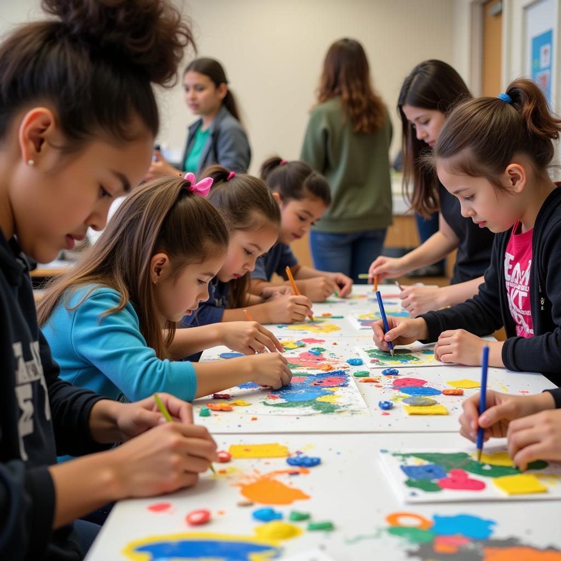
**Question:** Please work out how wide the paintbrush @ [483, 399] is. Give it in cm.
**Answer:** 0.8 cm

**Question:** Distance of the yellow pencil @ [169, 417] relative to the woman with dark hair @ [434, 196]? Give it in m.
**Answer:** 1.453 m

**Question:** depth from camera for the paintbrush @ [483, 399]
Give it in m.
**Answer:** 1.355 m

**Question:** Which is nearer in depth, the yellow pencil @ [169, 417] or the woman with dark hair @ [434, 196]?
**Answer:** the yellow pencil

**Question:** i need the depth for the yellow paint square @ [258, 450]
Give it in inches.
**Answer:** 53.3 in

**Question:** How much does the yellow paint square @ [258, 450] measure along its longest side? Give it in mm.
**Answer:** 83 mm

